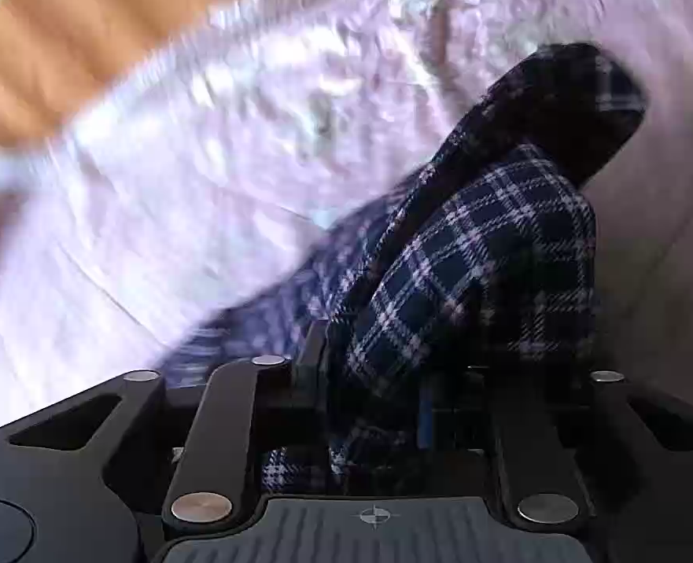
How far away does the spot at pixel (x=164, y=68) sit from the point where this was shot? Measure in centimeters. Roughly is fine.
54 cm
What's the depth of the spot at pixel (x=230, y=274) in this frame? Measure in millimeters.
363 mm
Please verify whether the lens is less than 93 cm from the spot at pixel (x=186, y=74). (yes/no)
Yes
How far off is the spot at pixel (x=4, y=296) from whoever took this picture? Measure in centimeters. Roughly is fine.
51 cm
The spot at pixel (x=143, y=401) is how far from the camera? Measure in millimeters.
83 mm
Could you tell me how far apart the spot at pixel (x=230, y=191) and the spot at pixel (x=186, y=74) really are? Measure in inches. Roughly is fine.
8 in
